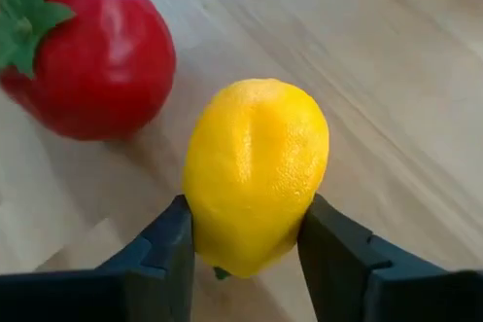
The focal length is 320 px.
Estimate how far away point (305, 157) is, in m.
0.089
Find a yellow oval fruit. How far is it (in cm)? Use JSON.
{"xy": [258, 146], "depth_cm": 8.8}
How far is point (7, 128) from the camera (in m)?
0.170
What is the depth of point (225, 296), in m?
0.127
